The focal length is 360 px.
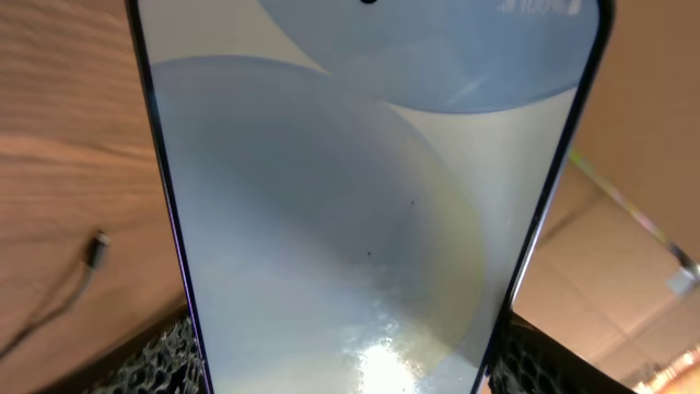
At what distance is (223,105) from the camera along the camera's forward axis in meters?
0.06

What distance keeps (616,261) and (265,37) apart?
3.486 feet

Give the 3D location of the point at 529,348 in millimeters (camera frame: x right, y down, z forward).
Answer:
(37, 31, 73)

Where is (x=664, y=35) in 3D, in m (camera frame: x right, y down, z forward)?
(0.334, -0.172, 0.375)

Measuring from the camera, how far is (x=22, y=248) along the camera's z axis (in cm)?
20.8

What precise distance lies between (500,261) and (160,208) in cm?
28.5

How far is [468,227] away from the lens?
0.07m

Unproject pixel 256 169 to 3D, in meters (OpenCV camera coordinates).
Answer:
(-0.018, -0.005, 0.067)

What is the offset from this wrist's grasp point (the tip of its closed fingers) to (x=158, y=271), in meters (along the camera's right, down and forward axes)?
(-0.210, 0.048, 0.291)

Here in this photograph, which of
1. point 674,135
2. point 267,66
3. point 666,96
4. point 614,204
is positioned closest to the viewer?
point 267,66

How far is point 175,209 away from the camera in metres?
0.07

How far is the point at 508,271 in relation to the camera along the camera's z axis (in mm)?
76

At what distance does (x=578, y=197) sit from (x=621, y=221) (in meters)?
0.11

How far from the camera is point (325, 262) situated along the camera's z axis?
0.247 feet

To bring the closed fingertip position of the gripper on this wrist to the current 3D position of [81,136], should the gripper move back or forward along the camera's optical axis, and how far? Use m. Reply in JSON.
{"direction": "forward", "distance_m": 0.084}

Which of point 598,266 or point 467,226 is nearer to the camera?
point 467,226

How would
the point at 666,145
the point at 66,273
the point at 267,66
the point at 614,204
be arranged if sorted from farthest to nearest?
the point at 614,204
the point at 666,145
the point at 66,273
the point at 267,66

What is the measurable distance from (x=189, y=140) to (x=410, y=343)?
0.216ft

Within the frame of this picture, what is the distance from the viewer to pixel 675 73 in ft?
1.33

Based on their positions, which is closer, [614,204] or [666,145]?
[666,145]

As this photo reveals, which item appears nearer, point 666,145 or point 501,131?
point 501,131

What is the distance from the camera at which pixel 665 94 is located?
1.467 ft

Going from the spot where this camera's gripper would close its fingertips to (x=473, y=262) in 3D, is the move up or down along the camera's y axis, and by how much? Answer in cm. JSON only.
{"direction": "up", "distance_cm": 2.0}

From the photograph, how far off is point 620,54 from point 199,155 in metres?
0.56

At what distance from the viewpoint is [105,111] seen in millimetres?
179

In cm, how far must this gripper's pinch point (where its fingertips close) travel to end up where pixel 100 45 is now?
15.7

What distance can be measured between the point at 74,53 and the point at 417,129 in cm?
15.8
